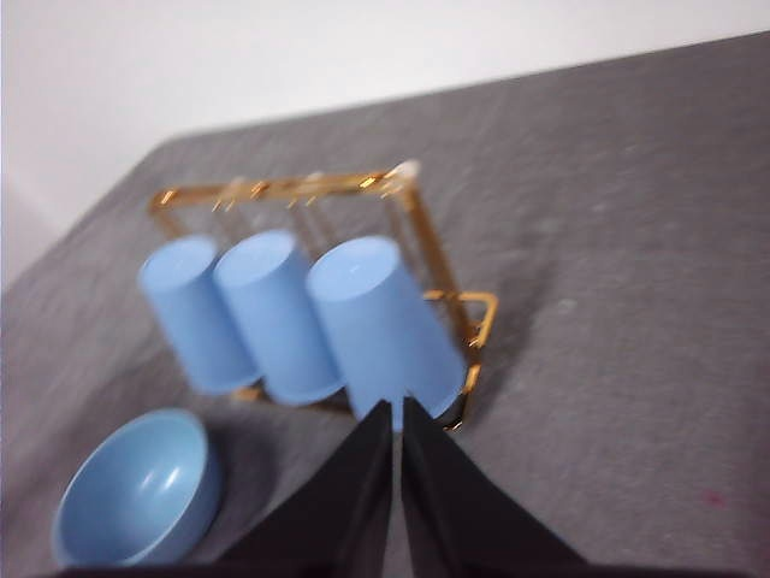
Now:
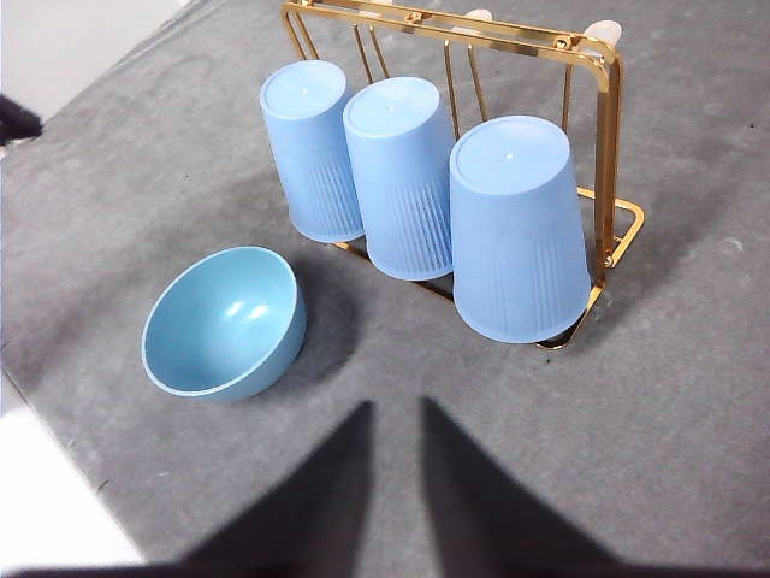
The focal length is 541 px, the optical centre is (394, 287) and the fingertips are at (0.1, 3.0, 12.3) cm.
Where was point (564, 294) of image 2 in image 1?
[438, 372]
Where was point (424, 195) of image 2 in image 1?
[302, 321]
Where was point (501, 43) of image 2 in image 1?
[332, 192]
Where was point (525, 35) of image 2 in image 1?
[348, 181]
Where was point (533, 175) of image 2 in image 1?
[375, 275]
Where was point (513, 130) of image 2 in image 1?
[353, 250]
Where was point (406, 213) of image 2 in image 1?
[292, 341]
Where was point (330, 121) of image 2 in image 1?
[206, 283]
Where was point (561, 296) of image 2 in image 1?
[436, 375]
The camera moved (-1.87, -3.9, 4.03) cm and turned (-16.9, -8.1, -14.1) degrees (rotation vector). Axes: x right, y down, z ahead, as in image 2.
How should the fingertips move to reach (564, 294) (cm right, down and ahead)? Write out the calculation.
Same point in image 1: (438, 372)
Lens distortion: small
Corrected for the turn = (438, 372) rotated by (16.9, 8.1, 14.1) degrees = (513, 231)
Shift in y = 231 - 294 = -63 px
Pixels from centre = 231 - 287 = -56 px
Depth = (focal length × move down - pixels from centre × move ahead) / shift = (541 × (-3.9) - (-56) × 4.03) / (-63) = (-2109.9 - (-225.68)) / (-63) = -1884.22 / (-63) = 29.9 cm
Right of the camera = (x - centre x) × depth / focal length = (564 - 394) × 29.9 / 541 = 9.4 cm
Down from the camera = (y - centre y) × depth / focal length = (294 - 287) × 29.9 / 541 = 0.4 cm
Offset = (right, down, depth) - fingertips = (9.4, 0.4, 29.9) - (0.1, 3.0, 12.3) = (9.3, -2.6, 17.6) cm
Is that point where the fingertips would close? no
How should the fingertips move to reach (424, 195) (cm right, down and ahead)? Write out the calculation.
Same point in image 1: (302, 321)
Lens distortion: small
Corrected for the turn = (302, 321) rotated by (16.9, 8.1, 14.1) degrees = (392, 146)
Shift in y = 146 - 195 = -49 px
Pixels from centre = 146 - 287 = -141 px
Depth = (focal length × move down - pixels from centre × move ahead) / shift = (541 × (-3.9) - (-141) × 4.03) / (-49) = (-2109.9 - (-568.23)) / (-49) = -1541.67 / (-49) = 31.5 cm
Right of the camera = (x - centre x) × depth / focal length = (424 - 394) × 31.5 / 541 = 1.7 cm
Down from the camera = (y - centre y) × depth / focal length = (195 - 287) × 31.5 / 541 = -5.4 cm
Offset = (right, down, depth) - fingertips = (1.7, -5.4, 31.5) - (0.1, 3.0, 12.3) = (1.6, -8.4, 19.2) cm
Is that point where the fingertips would close? no
